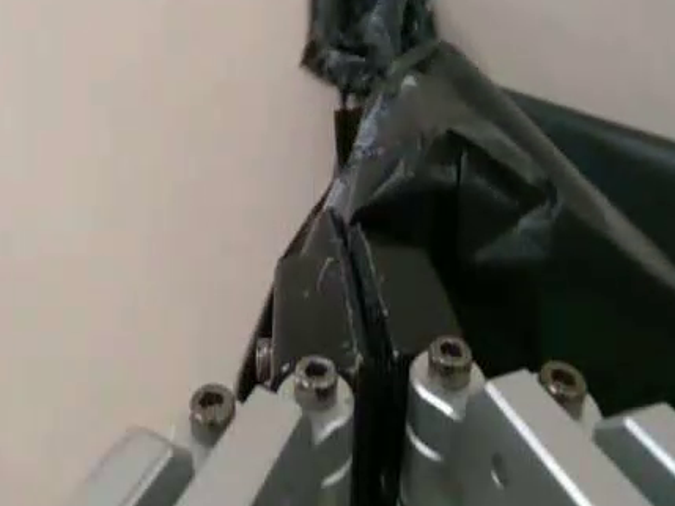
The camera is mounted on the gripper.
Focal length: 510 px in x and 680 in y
What's the depth of point (79, 95) in this frame? The z-distance from the camera to point (79, 95) is 13.2 inches.
What's the depth of point (151, 360) in this frame? The z-distance from the camera to point (151, 360) is 14.2 inches.
What's the depth of point (21, 267) in this frame? The z-distance from the camera to point (21, 267) is 15.2 inches.
